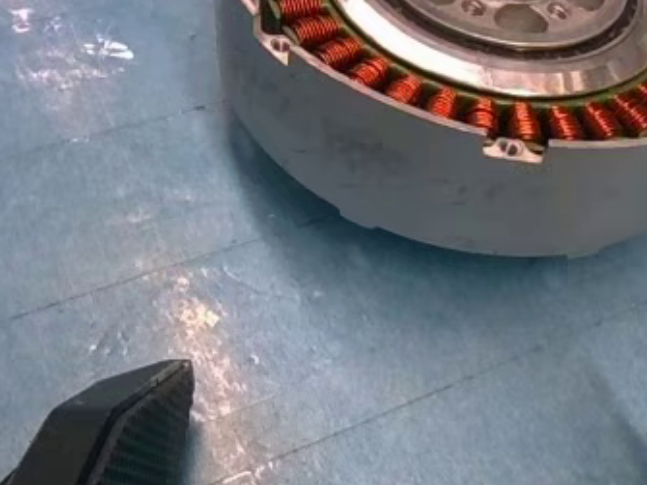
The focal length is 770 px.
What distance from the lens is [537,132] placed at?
0.11 metres

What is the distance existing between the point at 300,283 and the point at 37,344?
4.3 centimetres

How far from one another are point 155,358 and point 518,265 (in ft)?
0.21

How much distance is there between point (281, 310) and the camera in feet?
0.41

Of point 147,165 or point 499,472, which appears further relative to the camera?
point 147,165

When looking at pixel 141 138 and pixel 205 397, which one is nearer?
pixel 205 397

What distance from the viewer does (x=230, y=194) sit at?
138mm

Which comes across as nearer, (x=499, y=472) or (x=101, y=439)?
(x=101, y=439)

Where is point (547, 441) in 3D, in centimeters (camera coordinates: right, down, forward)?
(3.4, 3.1, 11.3)

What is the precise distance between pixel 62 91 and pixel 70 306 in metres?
0.05

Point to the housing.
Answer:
(487,45)

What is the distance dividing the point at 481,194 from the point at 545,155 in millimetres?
11

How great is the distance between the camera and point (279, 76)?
11.4 cm

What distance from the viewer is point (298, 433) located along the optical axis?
0.369 ft

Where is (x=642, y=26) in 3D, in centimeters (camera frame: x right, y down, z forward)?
(5.4, -3.7, 13.0)

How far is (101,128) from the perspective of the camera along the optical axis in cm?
14.6

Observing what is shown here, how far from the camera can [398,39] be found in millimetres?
122

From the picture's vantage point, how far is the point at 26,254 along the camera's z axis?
129 millimetres
